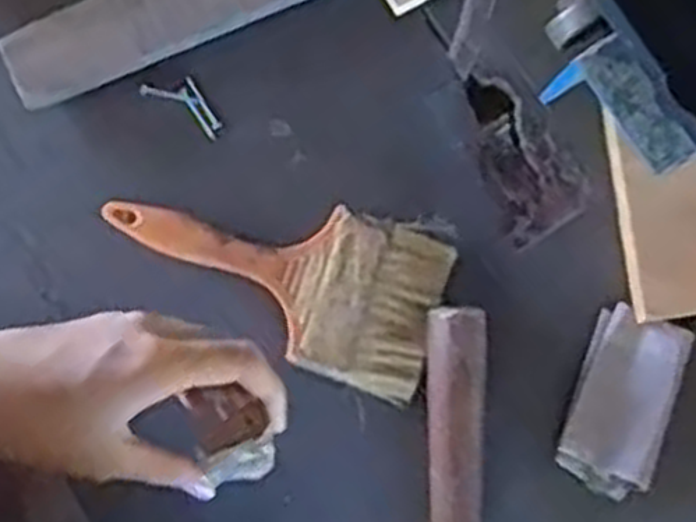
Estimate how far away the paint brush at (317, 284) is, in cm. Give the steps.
Edges: (101, 207), (439, 306)
Physical size parallel to the image plane ≈ 19.4 cm
Apparent size = √((439 - 101)² + (306 - 207)²) = 352 px
Focal length ≈ 1090 px
Depth = focal length × physical size / apparent size = 1090 × 19.4 / 352 = 60.1 cm
